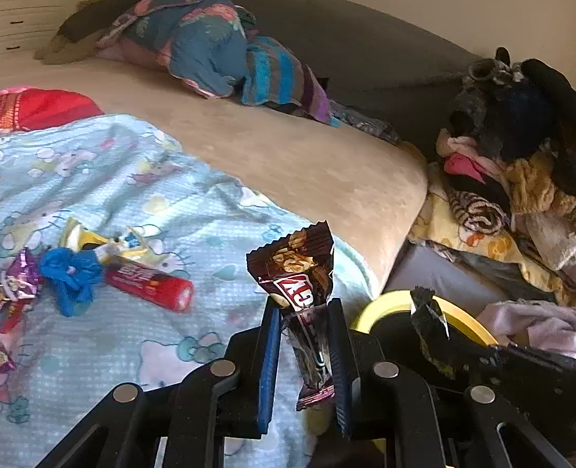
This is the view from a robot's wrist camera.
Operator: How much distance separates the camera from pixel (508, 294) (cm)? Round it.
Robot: It's 93 centimetres away.
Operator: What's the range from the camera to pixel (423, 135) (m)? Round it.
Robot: The camera is 1.41 metres from pixel (423, 135).
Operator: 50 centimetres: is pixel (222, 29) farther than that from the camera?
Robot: Yes
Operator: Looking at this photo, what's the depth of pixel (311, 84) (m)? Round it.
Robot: Roughly 1.12 metres from the viewpoint.
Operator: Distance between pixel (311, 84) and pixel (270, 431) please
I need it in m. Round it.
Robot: About 1.16 metres, straight-line.
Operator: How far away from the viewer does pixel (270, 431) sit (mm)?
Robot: The camera is 230 millimetres from pixel (270, 431).
